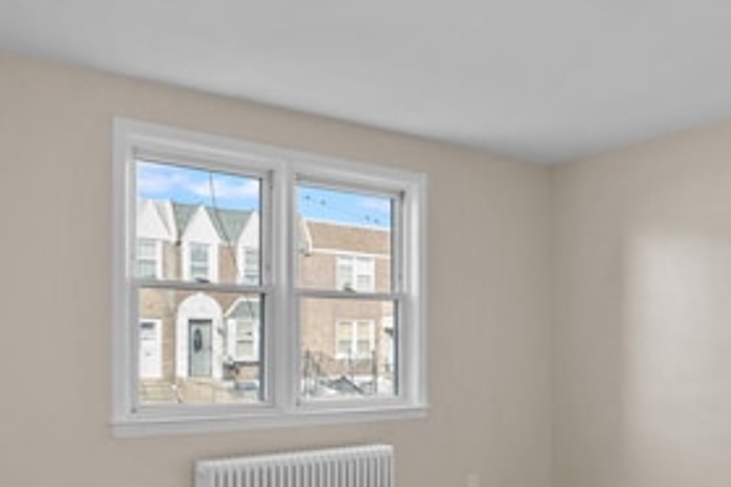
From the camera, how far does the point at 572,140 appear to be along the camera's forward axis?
489 cm

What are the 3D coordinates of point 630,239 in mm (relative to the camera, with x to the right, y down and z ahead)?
(1848, -19, 4906)

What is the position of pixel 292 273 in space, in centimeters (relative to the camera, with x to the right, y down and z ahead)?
(-40, 20, 436)

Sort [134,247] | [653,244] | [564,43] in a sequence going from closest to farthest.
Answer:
1. [564,43]
2. [134,247]
3. [653,244]

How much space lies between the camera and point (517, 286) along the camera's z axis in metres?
5.30

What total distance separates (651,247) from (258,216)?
2561 mm

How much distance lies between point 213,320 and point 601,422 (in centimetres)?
275

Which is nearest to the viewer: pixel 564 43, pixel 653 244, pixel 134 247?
pixel 564 43

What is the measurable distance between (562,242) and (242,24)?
302 centimetres

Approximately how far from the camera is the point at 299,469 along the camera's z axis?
3.97 metres

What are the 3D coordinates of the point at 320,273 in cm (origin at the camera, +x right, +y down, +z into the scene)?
(-25, 21, 463)

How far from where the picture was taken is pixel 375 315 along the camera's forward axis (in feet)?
15.9

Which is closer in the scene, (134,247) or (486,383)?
(134,247)

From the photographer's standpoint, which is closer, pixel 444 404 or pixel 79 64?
pixel 79 64

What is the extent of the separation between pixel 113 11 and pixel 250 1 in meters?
0.58

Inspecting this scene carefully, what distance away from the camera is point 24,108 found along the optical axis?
3789 millimetres

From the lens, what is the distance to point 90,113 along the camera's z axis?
3.94m

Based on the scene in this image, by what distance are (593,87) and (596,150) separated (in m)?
1.31

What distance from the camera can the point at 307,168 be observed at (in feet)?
14.9

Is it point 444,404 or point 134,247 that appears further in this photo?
point 444,404

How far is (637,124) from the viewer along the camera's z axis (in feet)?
14.8

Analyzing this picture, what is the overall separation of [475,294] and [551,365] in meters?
0.91

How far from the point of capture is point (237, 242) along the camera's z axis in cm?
434
